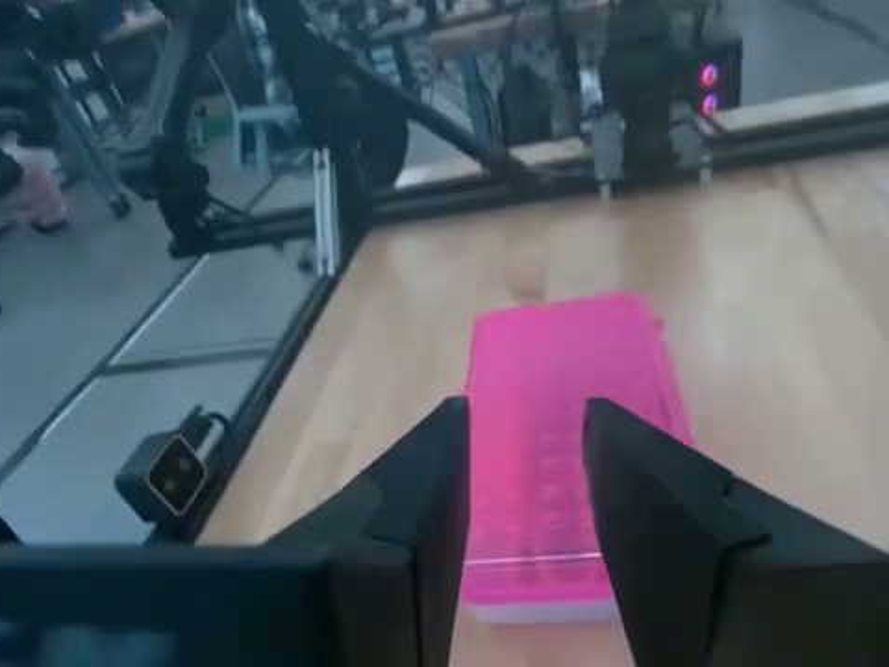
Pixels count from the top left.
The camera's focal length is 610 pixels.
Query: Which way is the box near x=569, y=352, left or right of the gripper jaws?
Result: right
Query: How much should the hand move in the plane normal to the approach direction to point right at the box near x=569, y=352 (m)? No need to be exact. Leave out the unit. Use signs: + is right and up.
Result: 0.05, -0.09
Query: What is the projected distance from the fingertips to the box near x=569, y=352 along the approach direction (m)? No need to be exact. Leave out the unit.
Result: 0.25
